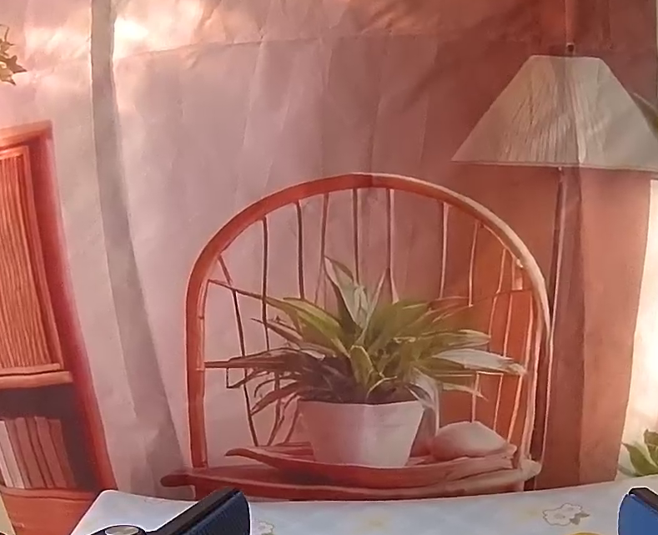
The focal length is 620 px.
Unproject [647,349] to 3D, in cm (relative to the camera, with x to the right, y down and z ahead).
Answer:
(37.5, 9.1, 66.6)

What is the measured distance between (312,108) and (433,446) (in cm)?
39.5

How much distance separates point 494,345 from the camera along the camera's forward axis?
662 mm

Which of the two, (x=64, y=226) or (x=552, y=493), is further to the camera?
(x=64, y=226)

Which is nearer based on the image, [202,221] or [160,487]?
[202,221]

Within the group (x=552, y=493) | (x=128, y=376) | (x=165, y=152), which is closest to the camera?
(x=552, y=493)

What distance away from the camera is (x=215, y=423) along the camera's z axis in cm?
70.9

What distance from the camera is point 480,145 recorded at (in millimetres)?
616

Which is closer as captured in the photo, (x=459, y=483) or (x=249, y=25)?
(x=249, y=25)

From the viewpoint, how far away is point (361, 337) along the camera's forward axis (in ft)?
2.192

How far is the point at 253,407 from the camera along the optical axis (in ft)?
2.293

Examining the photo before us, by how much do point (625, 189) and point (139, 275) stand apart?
0.536m

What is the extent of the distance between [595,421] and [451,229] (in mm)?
303

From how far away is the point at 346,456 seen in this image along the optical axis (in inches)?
27.52

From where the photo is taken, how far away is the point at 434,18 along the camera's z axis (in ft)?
1.932

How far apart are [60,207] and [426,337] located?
431 mm

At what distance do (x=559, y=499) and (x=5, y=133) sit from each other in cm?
72.0

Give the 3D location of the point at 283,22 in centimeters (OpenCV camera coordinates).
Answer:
(-5.2, -24.9, 60.0)

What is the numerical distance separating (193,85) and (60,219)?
0.206m

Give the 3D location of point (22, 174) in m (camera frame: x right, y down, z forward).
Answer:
(-0.348, -0.112, 0.639)

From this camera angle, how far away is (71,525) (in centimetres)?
73.3

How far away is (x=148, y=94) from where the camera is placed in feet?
2.042

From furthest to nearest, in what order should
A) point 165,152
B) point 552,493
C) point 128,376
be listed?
point 128,376, point 165,152, point 552,493
